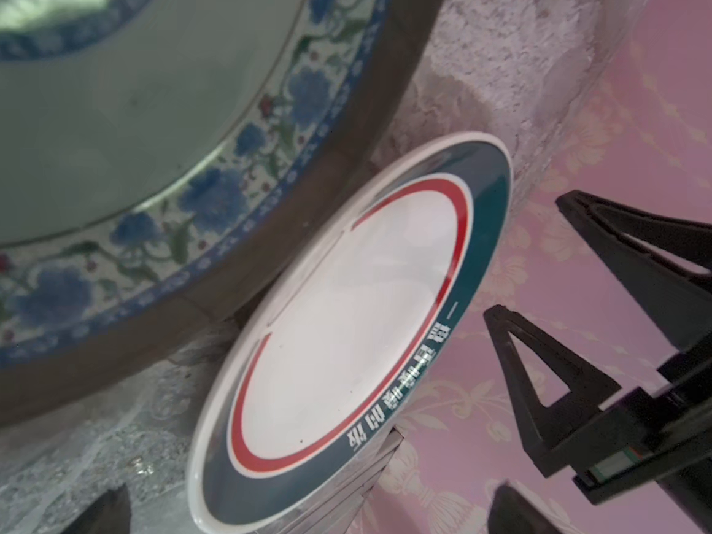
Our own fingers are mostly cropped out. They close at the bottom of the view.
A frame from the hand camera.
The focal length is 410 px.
(1) Question for the scene: gripper goes 120 millimeters ahead in its facing direction — is the lettered dark-rimmed plate at (344, 335) still beyond it?
Solution: No
(2) The lettered dark-rimmed plate at (344, 335) on the left side of the tool?
Solution: No
